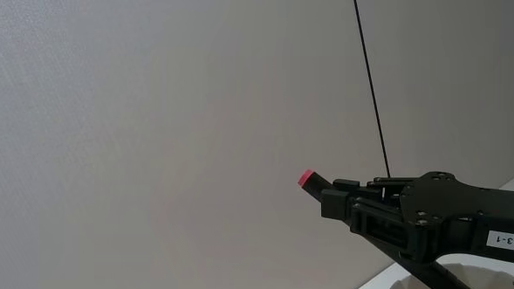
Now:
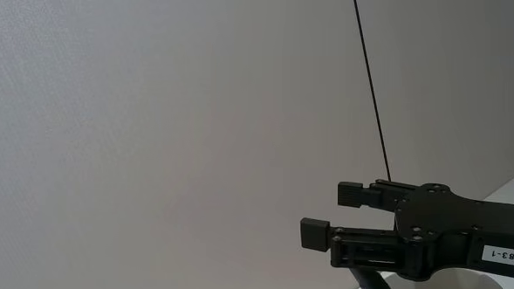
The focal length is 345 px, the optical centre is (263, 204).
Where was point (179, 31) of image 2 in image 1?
[179, 31]
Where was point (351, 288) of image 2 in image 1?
[352, 287]
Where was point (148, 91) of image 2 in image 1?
[148, 90]
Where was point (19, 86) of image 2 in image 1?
[19, 86]
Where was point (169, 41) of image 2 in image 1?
[169, 41]
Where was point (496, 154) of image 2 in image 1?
[496, 154]
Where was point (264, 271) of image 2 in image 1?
[264, 270]
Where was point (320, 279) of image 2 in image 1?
[320, 279]
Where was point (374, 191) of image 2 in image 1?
[372, 190]
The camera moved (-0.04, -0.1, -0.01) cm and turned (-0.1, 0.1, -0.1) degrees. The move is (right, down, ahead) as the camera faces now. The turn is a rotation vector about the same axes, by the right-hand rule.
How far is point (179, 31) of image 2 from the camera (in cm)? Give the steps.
Same point in image 1: (179, 31)
Lens distortion: small
Without the rotation = (179, 31) rotated by (0.1, -0.1, 0.1) degrees = (179, 30)
Parallax in y = 30 - 31 = -1 px, too small to triangulate
Estimated depth ~ 29.6 cm
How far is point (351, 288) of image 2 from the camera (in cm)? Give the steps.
Same point in image 1: (352, 287)
Lens distortion: small
Without the rotation = (352, 287) rotated by (0.1, -0.1, 0.1) degrees = (351, 286)
Parallax in y = 286 - 288 = -2 px, too small to triangulate
Estimated depth ~ 45.4 cm
